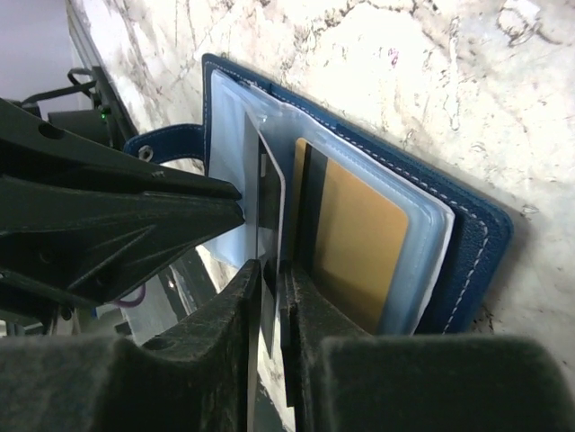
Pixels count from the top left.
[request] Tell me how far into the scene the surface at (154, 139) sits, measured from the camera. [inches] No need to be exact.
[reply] 8 inches
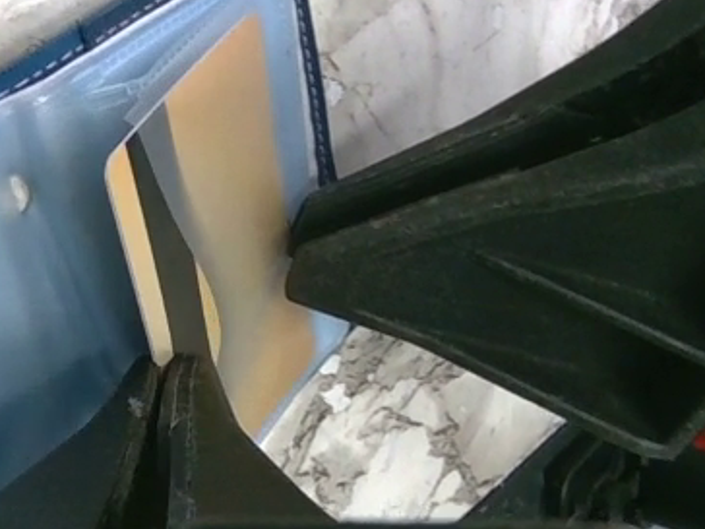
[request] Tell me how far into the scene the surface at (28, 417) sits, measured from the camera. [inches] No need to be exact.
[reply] 5 inches
